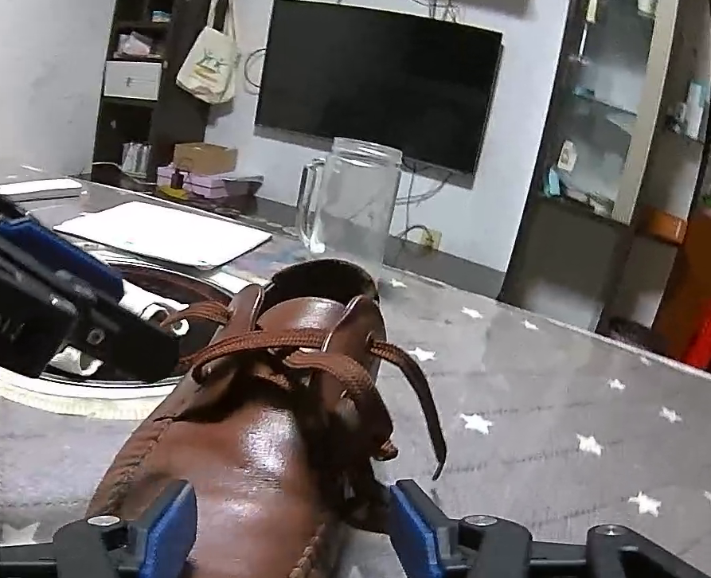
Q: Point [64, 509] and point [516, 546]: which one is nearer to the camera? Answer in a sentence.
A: Point [516, 546] is in front.
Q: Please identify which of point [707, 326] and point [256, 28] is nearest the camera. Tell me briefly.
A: point [707, 326]
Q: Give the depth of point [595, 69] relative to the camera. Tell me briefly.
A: About 6.5 ft from the camera.
